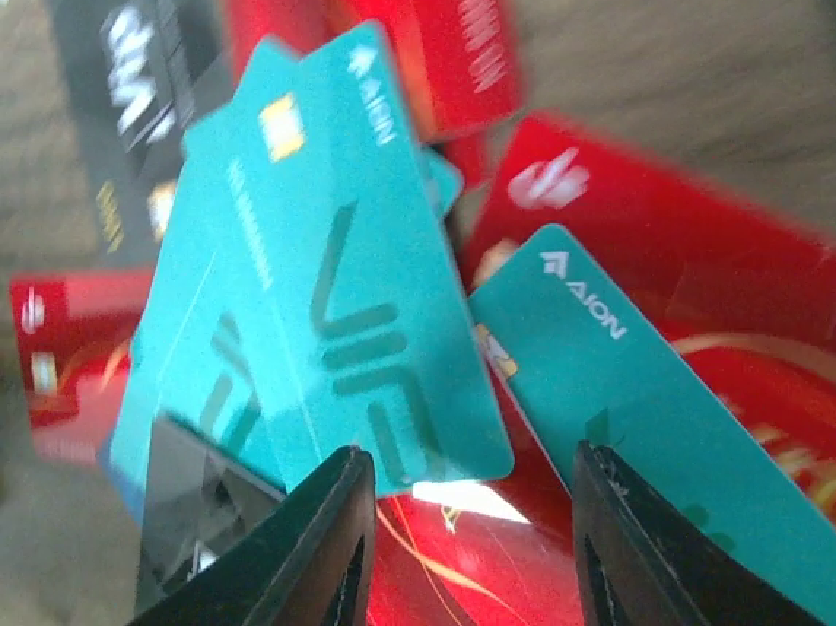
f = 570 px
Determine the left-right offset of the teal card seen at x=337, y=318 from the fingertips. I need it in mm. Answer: left by 27
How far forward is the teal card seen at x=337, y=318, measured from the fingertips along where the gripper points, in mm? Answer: 27
